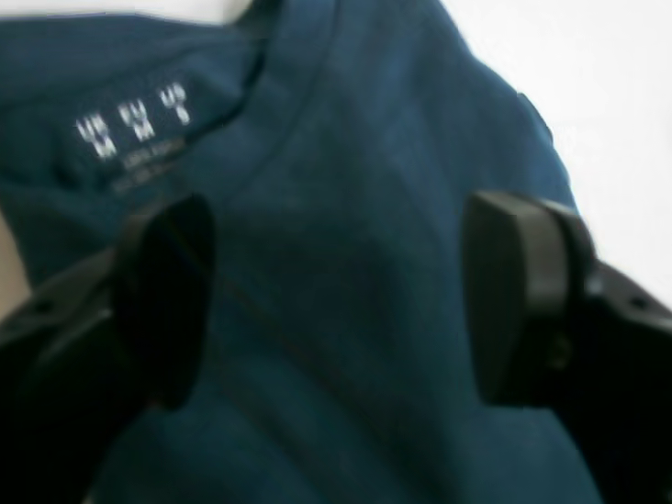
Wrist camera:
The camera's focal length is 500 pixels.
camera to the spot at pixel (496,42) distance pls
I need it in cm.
Around 20.5 cm.
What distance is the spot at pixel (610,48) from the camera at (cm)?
I'd say 20.7 cm.
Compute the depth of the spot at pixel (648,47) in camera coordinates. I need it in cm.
Close to 20.9 cm.
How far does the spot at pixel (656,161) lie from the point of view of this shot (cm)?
19.8 cm or so.
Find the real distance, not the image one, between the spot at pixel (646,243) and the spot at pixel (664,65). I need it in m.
I'd say 0.079 m.
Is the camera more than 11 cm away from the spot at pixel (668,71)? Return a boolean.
true
